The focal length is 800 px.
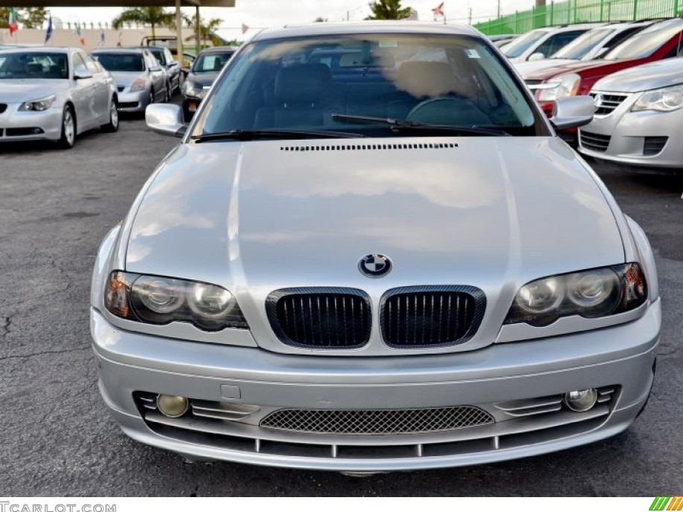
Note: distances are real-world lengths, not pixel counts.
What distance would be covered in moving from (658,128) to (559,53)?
6.43 m

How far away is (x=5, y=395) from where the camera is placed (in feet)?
10.8

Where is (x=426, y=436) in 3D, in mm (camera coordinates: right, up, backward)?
(246, -524, -2321)

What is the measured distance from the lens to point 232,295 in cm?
234

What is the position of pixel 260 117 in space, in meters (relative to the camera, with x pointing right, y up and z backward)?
(-0.36, 0.62, -3.57)

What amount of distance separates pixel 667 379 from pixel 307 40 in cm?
231

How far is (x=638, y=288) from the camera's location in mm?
2479

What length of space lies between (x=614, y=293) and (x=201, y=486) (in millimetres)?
1448

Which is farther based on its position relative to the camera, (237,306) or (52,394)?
(52,394)

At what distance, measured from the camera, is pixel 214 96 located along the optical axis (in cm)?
376

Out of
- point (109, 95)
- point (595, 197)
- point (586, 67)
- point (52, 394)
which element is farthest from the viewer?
point (109, 95)

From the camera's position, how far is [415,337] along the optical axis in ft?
7.58

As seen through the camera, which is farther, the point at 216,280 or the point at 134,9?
the point at 134,9

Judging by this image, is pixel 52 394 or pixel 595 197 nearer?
pixel 595 197

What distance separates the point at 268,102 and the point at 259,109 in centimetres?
5

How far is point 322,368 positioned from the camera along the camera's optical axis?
2247 millimetres

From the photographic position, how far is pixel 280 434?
7.68 ft

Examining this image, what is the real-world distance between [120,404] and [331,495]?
2.37ft

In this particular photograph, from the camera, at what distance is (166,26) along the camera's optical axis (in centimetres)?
5788

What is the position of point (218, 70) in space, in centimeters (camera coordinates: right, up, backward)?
(-245, 369, -1582)

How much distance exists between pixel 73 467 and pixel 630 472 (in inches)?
73.6

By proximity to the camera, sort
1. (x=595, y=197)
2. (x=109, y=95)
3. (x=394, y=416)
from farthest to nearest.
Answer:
(x=109, y=95) > (x=595, y=197) > (x=394, y=416)

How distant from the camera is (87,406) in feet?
10.5
